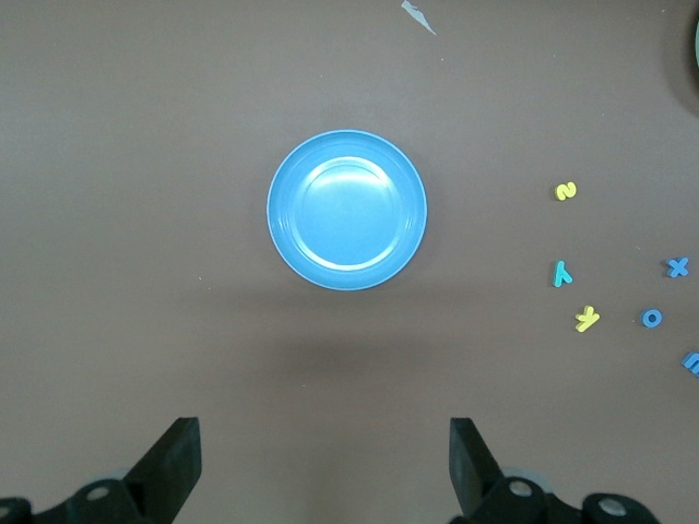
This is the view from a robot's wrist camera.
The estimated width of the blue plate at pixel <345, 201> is 19.6 centimetres.
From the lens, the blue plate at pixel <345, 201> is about 53.7 centimetres away.
